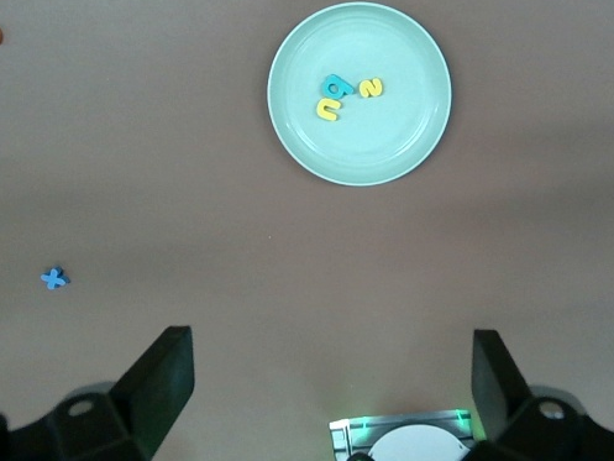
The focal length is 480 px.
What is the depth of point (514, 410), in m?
0.111
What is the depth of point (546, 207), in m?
0.577
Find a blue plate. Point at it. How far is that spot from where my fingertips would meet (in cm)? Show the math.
Where the fingertips would meet: pixel (337, 340), depth ≈ 16.4 cm
Blue plate: pixel (381, 136), depth ≈ 54.8 cm
Forward = object depth − fingertip depth = 54.8 − 16.4 = 38.4 cm
Right of the fingertips ≈ 2.5 cm
Down from the fingertips ≈ -9.4 cm
Straight-line distance = √(forward² + right² + down²) = √(38.4² + 2.5² + (-9.4)²) = 39.6 cm
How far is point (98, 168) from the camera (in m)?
0.563
